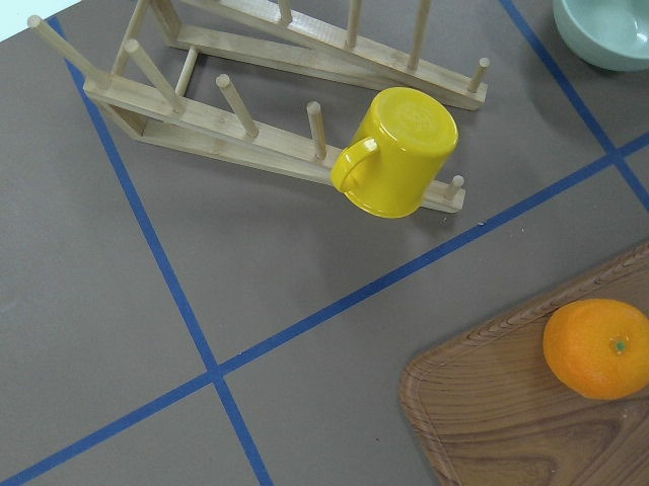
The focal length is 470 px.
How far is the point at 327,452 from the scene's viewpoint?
0.385 meters

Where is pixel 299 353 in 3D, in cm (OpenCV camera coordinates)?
(-2.1, 9.3, 40.1)

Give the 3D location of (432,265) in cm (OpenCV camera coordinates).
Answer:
(9.4, 1.8, 40.9)

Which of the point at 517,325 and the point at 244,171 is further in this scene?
the point at 244,171

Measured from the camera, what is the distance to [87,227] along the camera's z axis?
434 mm

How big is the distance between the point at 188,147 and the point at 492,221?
28.0 cm

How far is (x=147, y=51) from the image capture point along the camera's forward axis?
465mm

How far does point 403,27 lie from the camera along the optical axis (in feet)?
1.491

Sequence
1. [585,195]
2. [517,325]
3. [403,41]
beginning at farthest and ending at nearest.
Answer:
[403,41] > [585,195] > [517,325]

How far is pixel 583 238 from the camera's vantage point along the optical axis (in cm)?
40.6

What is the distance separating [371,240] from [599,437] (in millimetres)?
239

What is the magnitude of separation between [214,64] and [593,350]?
40.7 cm

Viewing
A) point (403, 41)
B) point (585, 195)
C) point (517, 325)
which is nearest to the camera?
point (517, 325)

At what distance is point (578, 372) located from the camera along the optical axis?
0.328 m

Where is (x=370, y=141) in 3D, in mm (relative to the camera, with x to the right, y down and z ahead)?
(31, -70, 318)

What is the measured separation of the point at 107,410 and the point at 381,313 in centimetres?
24.8

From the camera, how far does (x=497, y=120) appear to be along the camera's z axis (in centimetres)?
43.1

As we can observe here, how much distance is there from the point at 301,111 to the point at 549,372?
1.022 ft

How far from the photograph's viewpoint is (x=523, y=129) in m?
0.428

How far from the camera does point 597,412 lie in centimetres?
37.1

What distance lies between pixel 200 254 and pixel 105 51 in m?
0.234

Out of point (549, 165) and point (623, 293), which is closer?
point (623, 293)

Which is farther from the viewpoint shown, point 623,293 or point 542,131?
point 542,131
